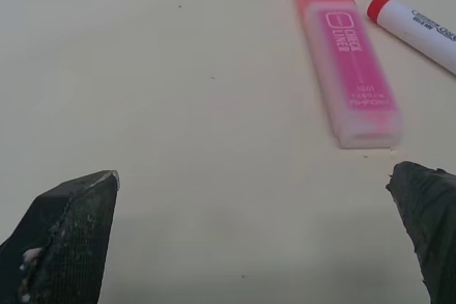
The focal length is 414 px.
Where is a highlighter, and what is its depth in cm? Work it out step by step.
Position in the image: (346, 67)
Edge pixels: (314, 67), (372, 47)
Size in pixels = √((372 − 314)² + (67 − 47)²) = 61 px
Actual size ≈ 2.4 cm
Depth = focal length × actual size ÷ size in pixels = 414 × 2.4 ÷ 61 = 16.3 cm
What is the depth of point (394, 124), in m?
0.149
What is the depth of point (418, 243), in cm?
8.9
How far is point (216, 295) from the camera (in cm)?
11.7
